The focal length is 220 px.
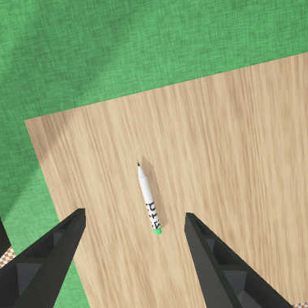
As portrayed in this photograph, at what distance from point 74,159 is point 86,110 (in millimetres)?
55

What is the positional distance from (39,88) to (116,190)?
13.6cm

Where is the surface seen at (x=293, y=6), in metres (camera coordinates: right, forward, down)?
(0.138, 0.224, -0.147)

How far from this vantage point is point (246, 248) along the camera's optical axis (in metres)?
0.281

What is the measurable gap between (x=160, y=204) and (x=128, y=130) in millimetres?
95

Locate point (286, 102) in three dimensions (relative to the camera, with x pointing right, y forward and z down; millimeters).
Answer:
(144, 244, -56)

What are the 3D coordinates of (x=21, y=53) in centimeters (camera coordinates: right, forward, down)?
(-13.2, 21.0, -10.0)

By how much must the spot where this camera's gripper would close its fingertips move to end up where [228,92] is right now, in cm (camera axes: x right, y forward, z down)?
(9.1, 9.5, -10.8)

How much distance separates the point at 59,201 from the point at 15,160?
0.212 ft

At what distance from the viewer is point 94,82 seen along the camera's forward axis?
0.730 ft

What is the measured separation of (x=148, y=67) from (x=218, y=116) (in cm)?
9.1

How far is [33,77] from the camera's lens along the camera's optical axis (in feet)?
0.709

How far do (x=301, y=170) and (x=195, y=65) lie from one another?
0.573 ft

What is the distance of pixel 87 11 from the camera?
20.8 centimetres

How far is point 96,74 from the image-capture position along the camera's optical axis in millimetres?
221

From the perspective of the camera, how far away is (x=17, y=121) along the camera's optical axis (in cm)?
22.4

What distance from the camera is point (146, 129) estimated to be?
23.7 cm

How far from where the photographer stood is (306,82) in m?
0.241

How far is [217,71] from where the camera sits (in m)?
0.231
